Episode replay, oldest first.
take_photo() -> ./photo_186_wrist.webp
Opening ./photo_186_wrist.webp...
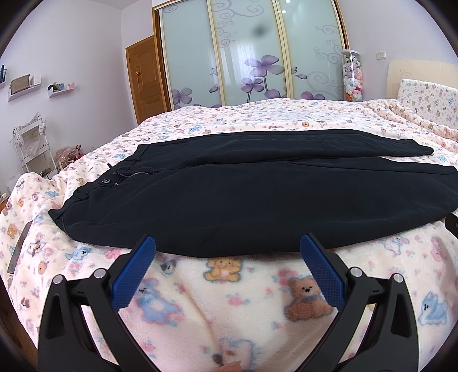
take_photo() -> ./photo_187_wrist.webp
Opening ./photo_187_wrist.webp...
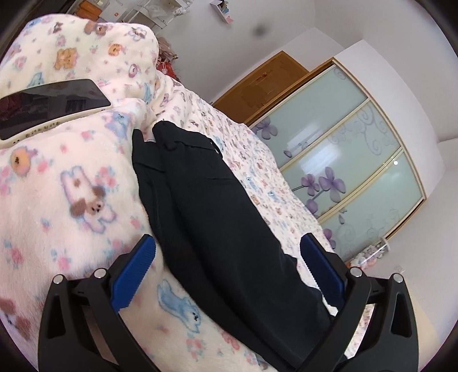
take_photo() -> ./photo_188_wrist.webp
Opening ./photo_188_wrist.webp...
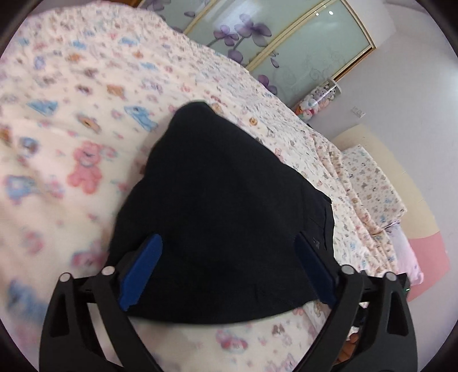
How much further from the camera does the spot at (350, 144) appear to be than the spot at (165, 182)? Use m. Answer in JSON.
{"estimate_m": 1.094}

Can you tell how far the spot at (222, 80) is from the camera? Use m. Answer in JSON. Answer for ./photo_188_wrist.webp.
{"estimate_m": 0.612}

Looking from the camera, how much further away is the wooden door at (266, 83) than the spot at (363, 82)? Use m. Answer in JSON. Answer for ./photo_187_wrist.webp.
{"estimate_m": 1.184}

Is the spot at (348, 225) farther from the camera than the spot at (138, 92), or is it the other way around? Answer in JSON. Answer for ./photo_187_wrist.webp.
{"estimate": "spot at (348, 225)"}

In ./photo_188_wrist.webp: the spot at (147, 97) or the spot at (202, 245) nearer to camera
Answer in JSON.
{"estimate": "spot at (202, 245)"}

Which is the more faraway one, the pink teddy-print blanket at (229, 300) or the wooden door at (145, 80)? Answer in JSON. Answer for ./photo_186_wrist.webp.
{"estimate": "wooden door"}

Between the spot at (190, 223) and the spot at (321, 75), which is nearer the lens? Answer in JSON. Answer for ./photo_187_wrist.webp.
{"estimate": "spot at (190, 223)"}

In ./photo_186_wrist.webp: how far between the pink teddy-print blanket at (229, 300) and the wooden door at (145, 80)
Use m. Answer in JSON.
{"estimate_m": 3.528}

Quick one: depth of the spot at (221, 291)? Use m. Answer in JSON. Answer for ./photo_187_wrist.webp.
{"estimate_m": 0.136}

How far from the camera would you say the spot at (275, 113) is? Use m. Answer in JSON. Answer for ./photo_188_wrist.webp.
{"estimate_m": 0.854}

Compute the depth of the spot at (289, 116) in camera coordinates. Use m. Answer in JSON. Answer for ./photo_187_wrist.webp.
{"estimate_m": 2.199}

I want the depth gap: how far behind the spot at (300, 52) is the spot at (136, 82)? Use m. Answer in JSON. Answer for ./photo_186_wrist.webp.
{"estimate_m": 1.000}

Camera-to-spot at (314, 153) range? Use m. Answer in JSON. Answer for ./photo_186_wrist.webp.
{"estimate_m": 0.296}

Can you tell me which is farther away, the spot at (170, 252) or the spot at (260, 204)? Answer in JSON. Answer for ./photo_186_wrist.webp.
{"estimate": "spot at (260, 204)"}

